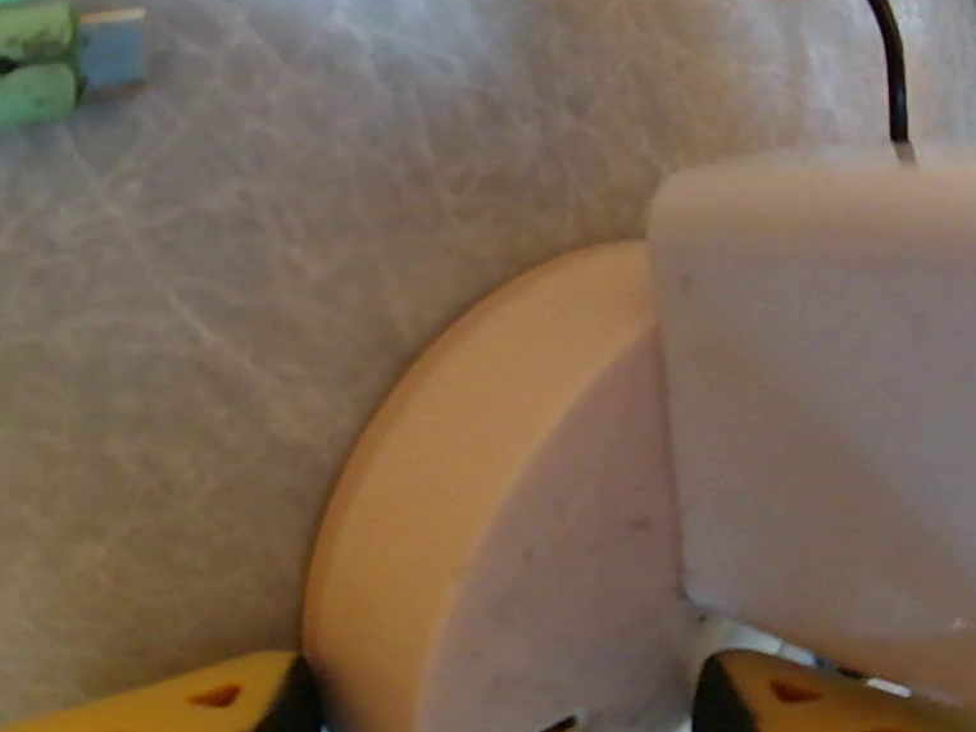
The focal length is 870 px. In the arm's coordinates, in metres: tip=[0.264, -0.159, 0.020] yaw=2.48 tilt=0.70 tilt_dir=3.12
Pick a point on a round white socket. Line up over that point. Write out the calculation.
Round white socket: pixel (464, 536)
Where the gripper would land: (436, 642)
Offset right in the image ≈ -0.005 m (measured in the arm's xy plane; from this camera angle, the point appears right of the landing spot)
Offset up in the image ≈ 0.019 m
Image right, in the arm's axes = (cos(yaw), sin(yaw)) = (cos(2.48), sin(2.48)) = (-0.789, 0.614)
Image up, in the arm's axes = (-sin(yaw), cos(yaw)) = (-0.614, -0.789)
Move = offset right × image right + offset up × image up = -0.005 × (-0.789, 0.614) + 0.019 × (-0.614, -0.789) = (-0.008, -0.018) m
Target = tip + move = (0.264, -0.159) + (-0.008, -0.018) = (0.256, -0.177) m
Distance to move = √((-0.008)² + (-0.018)²) = 0.01970 m
Lined up already (within 0.02 m)? 0.01970 < 0.02, so yes
